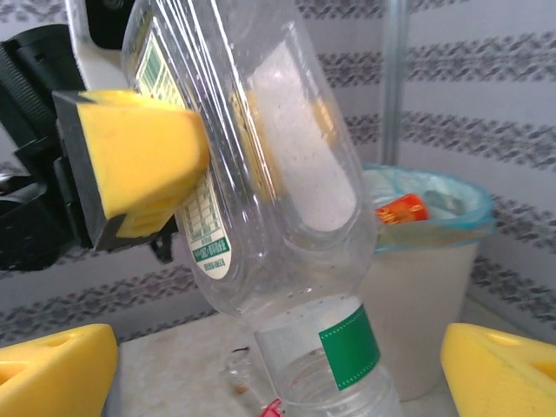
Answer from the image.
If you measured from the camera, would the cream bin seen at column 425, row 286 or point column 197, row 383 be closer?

the cream bin seen at column 425, row 286

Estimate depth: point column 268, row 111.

9.5 centimeters

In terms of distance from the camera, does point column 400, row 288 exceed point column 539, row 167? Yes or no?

no

